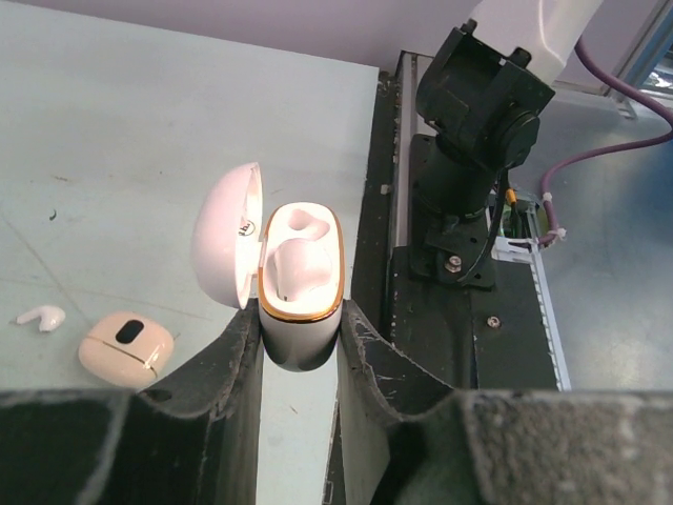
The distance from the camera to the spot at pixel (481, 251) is 14.9in.
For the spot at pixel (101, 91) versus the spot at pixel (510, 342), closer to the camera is the spot at pixel (510, 342).
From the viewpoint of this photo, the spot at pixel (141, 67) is 20.8in away.
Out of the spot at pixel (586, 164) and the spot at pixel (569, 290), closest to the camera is the spot at pixel (569, 290).
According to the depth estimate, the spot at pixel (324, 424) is 11.1in from the camera.
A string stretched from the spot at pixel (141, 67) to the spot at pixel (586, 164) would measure 20.7in.
